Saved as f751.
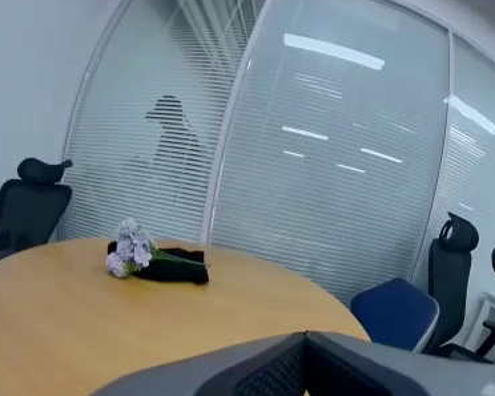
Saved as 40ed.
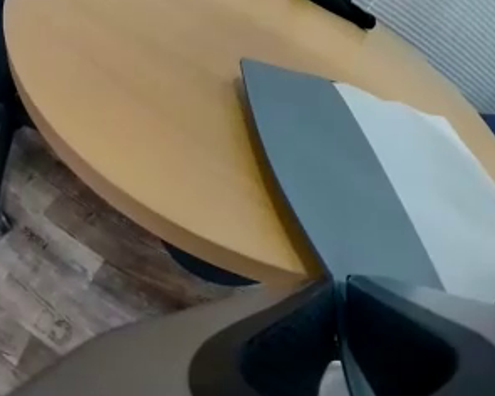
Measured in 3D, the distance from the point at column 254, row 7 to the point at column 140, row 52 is 21.0cm.
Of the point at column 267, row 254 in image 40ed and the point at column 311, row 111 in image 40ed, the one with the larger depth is the point at column 311, row 111 in image 40ed.
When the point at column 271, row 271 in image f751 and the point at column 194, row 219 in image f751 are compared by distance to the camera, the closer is the point at column 271, row 271 in image f751.
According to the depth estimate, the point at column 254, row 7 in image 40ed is 28.1cm from the camera.
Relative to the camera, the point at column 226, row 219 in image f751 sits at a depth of 96.6cm.
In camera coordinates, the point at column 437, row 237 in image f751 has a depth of 75.3cm.
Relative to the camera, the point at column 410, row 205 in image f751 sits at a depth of 79.6cm.
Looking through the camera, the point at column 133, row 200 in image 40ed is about 10.7cm away.
